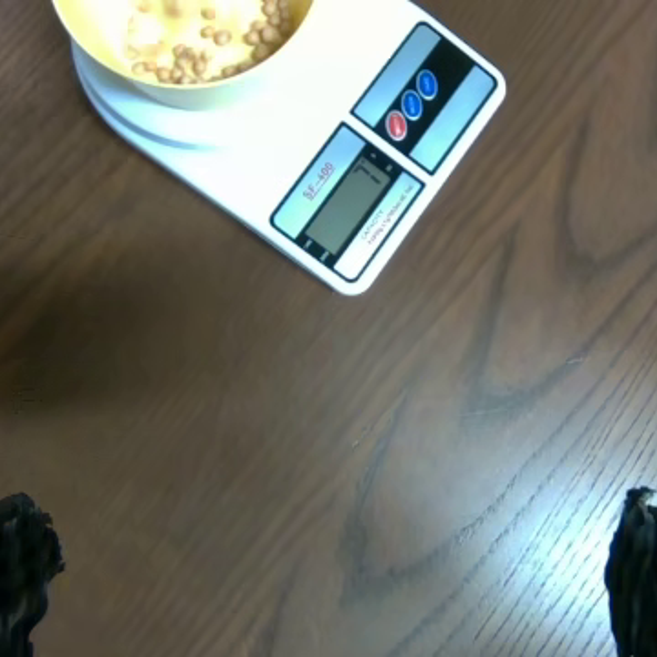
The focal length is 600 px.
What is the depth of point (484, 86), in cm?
32.4
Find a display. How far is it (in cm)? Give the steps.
Pixel: (362, 188)
Opposite edges: (320, 243), (376, 167)
Apparent span = sqrt((376 - 320)**2 + (243 - 167)**2) = 94 px
Physical span ~ 5.1 cm
Depth = focal length * physical span / apparent span = 600 * 5.1 / 94 = 32.6 cm
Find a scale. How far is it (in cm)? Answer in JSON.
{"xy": [325, 157], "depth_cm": 31.0}
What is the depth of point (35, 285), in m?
0.318
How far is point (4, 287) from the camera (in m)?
0.317
